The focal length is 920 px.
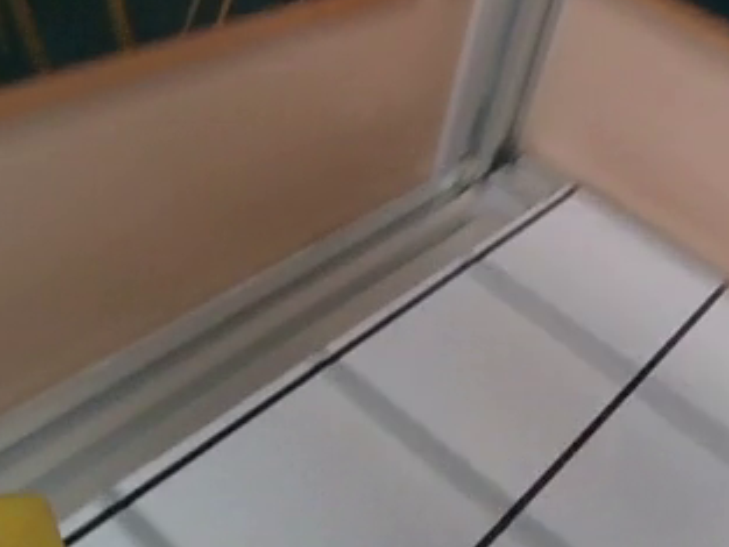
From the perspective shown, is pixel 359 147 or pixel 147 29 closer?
pixel 147 29

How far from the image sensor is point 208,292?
431 mm

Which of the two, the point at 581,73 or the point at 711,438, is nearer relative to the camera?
the point at 711,438

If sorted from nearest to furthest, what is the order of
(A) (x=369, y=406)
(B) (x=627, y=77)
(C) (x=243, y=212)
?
(A) (x=369, y=406) < (C) (x=243, y=212) < (B) (x=627, y=77)

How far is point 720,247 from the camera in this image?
49.6 cm

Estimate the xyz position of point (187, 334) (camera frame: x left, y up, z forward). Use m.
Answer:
(0.072, -0.025, 0.403)

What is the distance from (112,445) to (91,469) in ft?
0.039

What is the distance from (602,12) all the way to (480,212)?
5.12 inches

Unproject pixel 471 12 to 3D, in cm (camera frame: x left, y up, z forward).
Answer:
(-5.9, 14.3, 49.5)

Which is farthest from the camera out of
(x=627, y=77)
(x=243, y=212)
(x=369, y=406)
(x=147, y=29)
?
(x=627, y=77)

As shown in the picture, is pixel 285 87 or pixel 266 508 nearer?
pixel 266 508

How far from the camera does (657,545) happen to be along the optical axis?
1.156ft

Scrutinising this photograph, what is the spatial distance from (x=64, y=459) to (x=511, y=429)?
170 mm

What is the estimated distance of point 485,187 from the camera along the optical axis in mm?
523

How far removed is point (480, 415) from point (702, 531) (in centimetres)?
10.0

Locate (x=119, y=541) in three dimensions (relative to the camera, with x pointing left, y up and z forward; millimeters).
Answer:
(80, -89, 328)

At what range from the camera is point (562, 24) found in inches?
20.07

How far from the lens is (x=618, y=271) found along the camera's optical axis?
1.532 feet

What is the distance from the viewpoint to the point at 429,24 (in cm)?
47.4

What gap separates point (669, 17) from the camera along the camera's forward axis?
46.2 cm

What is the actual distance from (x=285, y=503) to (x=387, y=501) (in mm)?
37

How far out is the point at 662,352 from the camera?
429mm

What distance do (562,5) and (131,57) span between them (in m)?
0.261
